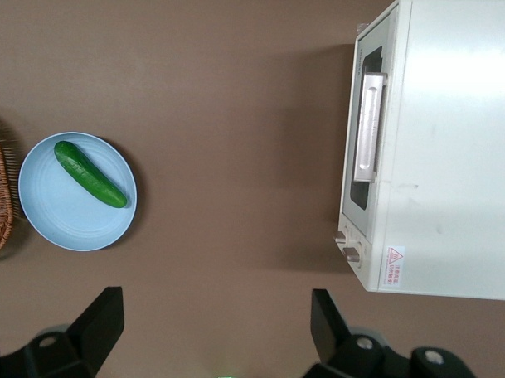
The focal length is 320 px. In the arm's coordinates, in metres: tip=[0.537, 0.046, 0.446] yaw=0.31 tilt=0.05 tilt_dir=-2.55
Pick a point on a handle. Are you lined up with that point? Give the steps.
Handle: at (368, 128)
Spot straight below the gripper: (250, 174)
Offset right in the image ≈ 0.152 m
Offset up in the image ≈ 0.077 m
Image right, in the arm's axes = (cos(yaw), sin(yaw)) = (cos(0.31), sin(0.31)) = (0.952, 0.305)
Image up, in the arm's axes = (-sin(yaw), cos(yaw)) = (-0.305, 0.952)
Move = offset right · image right + offset up · image up = 0.152 · (0.952, 0.305) + 0.077 · (-0.305, 0.952) = (0.121, 0.120) m
Target = tip + move = (0.537, 0.046) + (0.121, 0.120) = (0.658, 0.166) m
Length of the move = √(0.121² + 0.120²) = 0.170 m
Lined up (within 0.02 m)? 0.170 ≥ 0.02, so no
